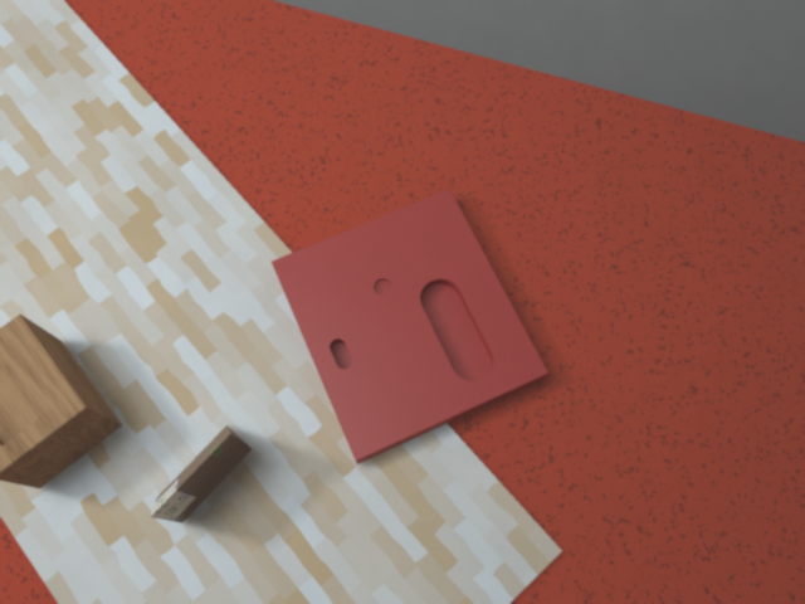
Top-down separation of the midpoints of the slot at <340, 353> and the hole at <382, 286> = 50 millimetres
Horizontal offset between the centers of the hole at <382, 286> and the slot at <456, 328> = 53 millimetres
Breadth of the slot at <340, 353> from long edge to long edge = 10 millimetres
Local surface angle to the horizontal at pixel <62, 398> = 0 deg
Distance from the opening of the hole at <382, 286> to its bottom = 3 millimetres
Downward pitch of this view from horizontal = 70 deg
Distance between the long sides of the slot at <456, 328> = 26 millimetres
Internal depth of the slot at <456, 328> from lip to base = 10 millimetres
